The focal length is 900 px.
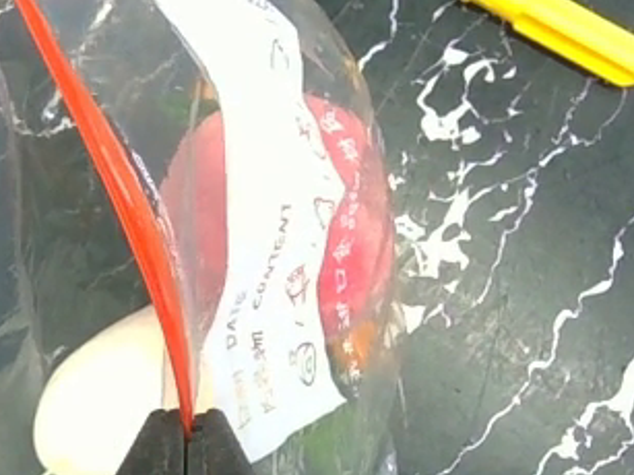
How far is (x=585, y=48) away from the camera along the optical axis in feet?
1.264

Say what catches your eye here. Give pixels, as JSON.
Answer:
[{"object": "red-pink ball", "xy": [352, 224]}, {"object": "white radish", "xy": [96, 407]}, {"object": "white label", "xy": [263, 224]}]

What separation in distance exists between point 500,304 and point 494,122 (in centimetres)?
7.6

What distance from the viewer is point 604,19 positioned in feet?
1.262

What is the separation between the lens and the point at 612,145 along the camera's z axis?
396 millimetres

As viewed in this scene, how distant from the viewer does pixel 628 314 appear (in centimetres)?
39.1

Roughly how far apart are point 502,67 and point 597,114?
44mm

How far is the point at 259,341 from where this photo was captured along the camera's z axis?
0.157 metres

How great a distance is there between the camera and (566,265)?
1.285 feet

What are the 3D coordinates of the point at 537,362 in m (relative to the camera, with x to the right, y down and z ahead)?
(0.091, 0.053, 0.388)

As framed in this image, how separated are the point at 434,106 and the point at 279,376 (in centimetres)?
25.2

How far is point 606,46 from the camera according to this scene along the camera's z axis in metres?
0.383

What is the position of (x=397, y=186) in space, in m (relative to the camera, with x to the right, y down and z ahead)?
(0.032, -0.021, 0.391)

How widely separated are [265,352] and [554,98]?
0.273 metres

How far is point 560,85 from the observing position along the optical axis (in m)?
0.397
